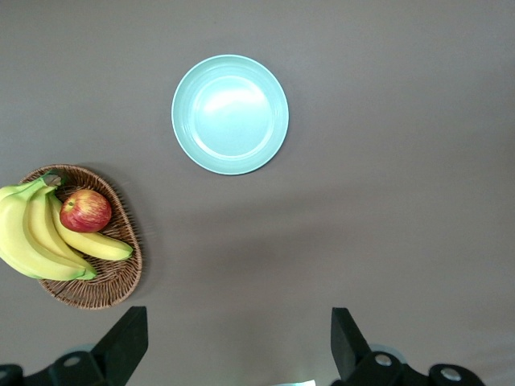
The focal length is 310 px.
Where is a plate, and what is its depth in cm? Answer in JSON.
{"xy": [229, 104], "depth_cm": 54.0}
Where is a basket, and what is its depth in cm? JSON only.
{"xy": [117, 279], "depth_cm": 59.8}
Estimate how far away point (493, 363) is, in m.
0.64
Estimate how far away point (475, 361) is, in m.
0.64
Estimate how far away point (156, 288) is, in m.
0.61
